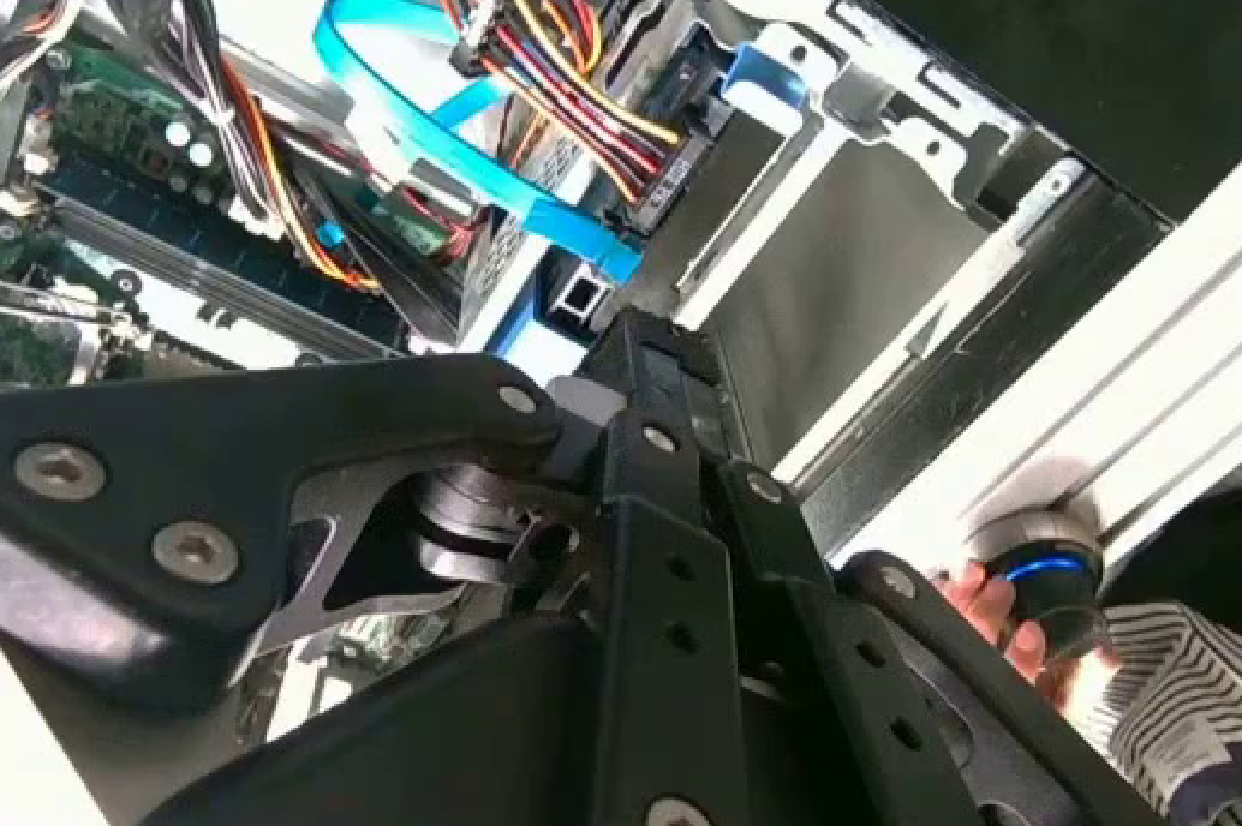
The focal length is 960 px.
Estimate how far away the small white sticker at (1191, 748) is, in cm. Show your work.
Actual size ~ 5.8 cm
Edge pixels: (1148, 775), (1216, 734)
Apparent size = sqrt((1216 - 1148)**2 + (775 - 734)**2) = 79 px
Distance = focal length * actual size / apparent size = 960 * 5.8 / 79 = 70.5 cm
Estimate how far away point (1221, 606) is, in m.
0.759
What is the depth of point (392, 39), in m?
0.332
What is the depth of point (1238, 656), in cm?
72.4
